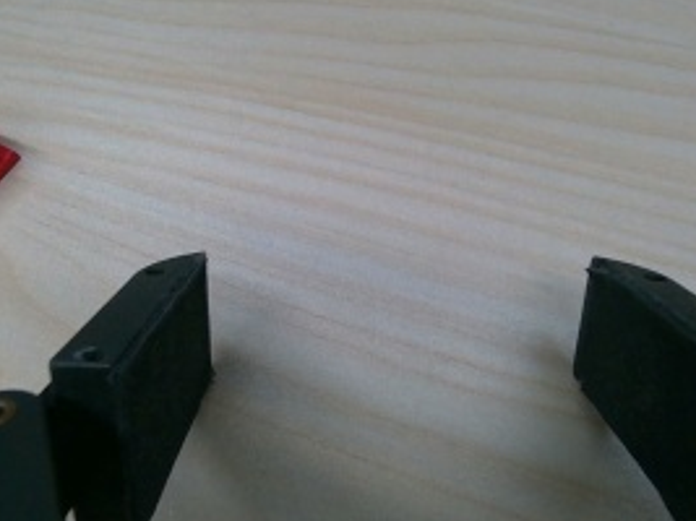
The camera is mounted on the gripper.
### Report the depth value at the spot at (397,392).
~103 millimeters.

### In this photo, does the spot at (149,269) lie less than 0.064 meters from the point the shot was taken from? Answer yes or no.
No.

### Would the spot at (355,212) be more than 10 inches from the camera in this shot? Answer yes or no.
No.

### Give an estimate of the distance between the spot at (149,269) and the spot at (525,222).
~78 millimeters.

